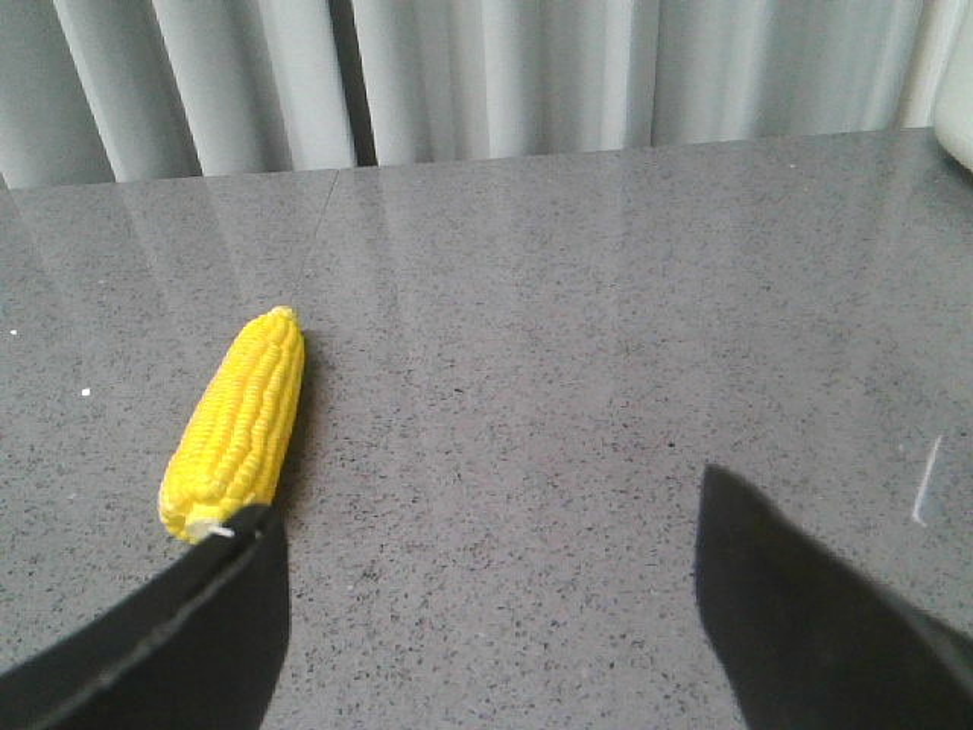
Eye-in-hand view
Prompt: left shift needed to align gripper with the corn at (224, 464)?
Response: Yes.

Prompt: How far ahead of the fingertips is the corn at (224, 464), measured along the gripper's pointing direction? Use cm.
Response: 19.9cm.

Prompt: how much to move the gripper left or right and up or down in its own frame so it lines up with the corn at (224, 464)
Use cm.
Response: Left: 12.0cm, down: 9.7cm.

